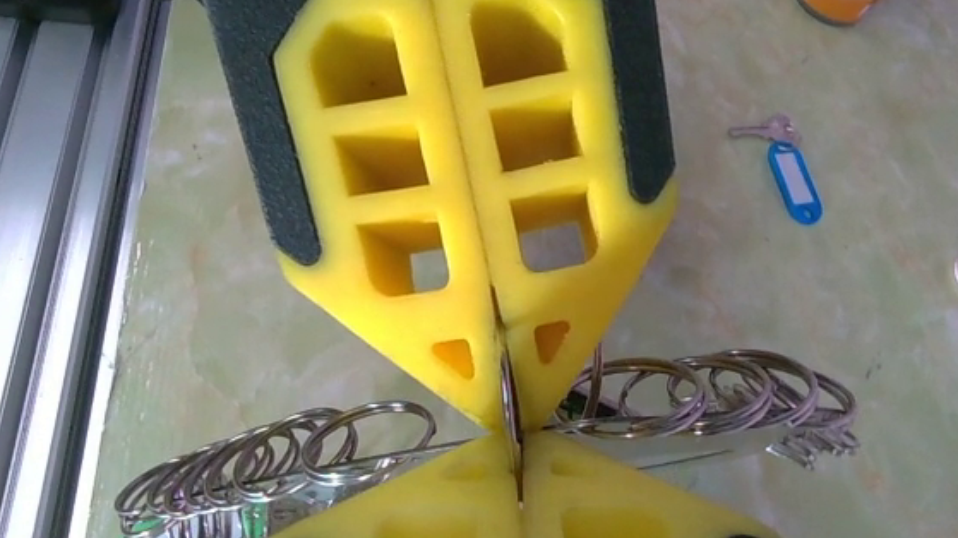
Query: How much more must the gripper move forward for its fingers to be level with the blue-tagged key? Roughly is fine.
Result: 11 in more.
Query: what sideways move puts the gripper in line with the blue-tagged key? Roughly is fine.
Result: Close to 6 in to the right.
